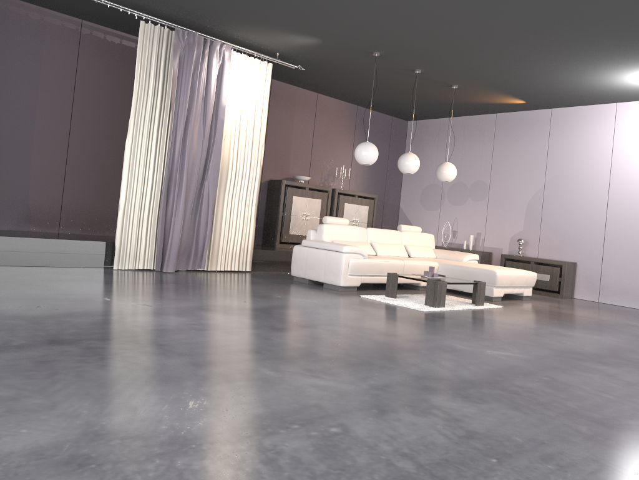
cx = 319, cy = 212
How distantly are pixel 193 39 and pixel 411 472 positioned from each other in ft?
19.2

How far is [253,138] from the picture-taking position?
7.41m

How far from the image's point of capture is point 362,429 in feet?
6.90

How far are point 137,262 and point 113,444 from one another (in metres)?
4.89

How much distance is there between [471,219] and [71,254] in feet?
22.1

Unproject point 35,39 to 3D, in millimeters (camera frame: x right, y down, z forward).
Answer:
(-3405, -2076, 6622)

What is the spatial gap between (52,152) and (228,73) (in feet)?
7.78

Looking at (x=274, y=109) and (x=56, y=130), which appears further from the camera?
(x=274, y=109)

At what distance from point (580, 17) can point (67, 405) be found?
18.0ft

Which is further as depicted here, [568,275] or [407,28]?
[568,275]

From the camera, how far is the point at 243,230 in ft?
24.2

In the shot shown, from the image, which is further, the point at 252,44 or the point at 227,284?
the point at 252,44

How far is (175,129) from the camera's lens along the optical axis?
653 centimetres

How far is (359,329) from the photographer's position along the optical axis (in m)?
4.15

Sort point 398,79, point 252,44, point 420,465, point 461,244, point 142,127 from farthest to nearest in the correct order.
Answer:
point 461,244 → point 398,79 → point 252,44 → point 142,127 → point 420,465

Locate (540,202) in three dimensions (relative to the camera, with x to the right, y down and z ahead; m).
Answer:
(3.62, -0.16, 9.04)

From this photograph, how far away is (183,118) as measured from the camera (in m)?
6.52

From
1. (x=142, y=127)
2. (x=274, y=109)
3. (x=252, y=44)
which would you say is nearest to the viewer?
(x=142, y=127)

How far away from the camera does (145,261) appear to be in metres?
6.49

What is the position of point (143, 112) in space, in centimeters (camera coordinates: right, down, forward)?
(-203, -115, 636)

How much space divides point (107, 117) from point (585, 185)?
7055 millimetres

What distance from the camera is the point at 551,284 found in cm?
836

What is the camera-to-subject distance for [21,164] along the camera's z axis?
6.60 m
